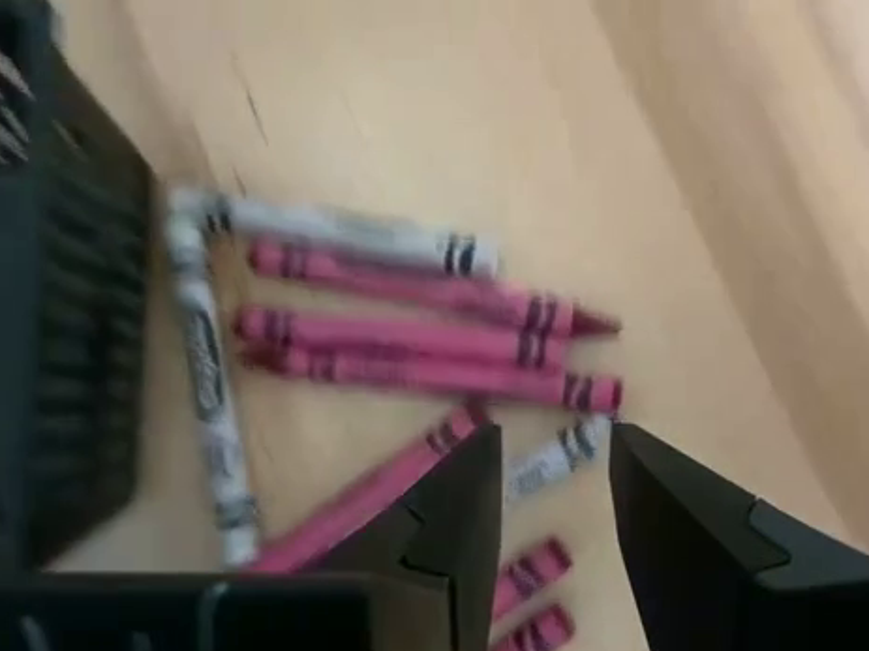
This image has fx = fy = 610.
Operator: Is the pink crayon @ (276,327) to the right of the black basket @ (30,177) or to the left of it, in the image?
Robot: right
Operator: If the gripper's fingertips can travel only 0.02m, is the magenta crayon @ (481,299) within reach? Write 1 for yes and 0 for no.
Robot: 0
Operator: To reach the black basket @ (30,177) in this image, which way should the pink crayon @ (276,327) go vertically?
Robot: up
